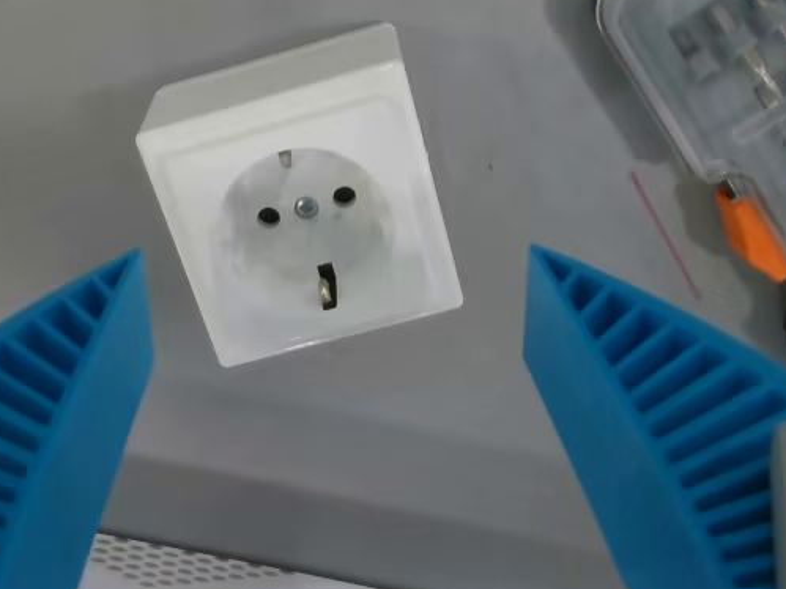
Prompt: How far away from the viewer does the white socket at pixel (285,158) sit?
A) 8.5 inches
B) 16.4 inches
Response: A

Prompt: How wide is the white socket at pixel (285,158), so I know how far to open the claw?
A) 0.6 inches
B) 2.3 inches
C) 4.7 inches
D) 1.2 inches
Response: B

